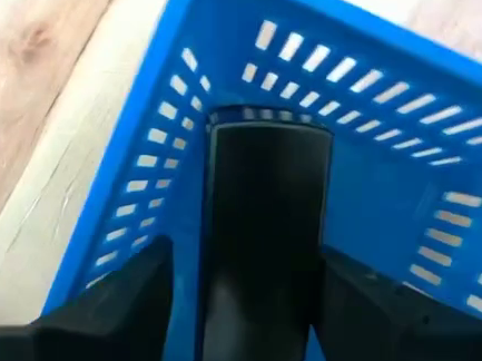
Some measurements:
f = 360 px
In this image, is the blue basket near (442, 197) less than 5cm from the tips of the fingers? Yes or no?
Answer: no
